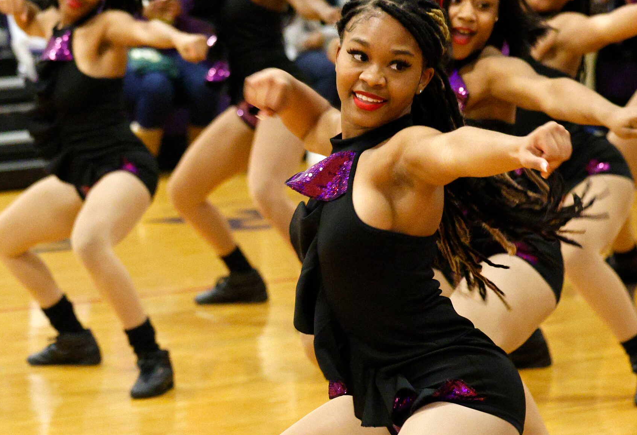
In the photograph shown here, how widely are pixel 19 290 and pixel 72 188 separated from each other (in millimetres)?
2999

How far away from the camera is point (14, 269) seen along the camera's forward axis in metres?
9.46

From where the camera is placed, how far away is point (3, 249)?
9305mm

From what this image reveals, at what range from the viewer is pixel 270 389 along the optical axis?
8.75 metres

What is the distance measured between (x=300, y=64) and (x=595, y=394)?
32.4ft

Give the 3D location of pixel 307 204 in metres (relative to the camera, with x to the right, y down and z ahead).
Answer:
(-0.02, -0.03, 4.99)

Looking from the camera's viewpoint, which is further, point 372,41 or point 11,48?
point 11,48

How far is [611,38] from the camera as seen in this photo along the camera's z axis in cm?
779

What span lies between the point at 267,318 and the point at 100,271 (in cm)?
223

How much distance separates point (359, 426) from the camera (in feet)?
15.7

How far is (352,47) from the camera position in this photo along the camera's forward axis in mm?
4826

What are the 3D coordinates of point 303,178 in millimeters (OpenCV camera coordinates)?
(-29, -76, 4853)

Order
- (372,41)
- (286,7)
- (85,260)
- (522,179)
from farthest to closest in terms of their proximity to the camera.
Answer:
(286,7), (85,260), (522,179), (372,41)

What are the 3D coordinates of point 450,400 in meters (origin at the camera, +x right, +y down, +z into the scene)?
(0.25, 0.34, 4.61)

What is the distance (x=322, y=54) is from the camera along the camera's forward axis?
18.2 metres

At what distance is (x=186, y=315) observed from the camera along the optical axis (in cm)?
1102

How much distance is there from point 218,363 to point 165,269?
11.0 feet

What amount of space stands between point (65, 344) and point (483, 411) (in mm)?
5175

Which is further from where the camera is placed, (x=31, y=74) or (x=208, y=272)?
(x=31, y=74)

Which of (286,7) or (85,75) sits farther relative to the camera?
(286,7)

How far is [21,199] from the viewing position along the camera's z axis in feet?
30.6

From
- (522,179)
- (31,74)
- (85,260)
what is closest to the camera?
(522,179)

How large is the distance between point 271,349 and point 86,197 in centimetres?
110
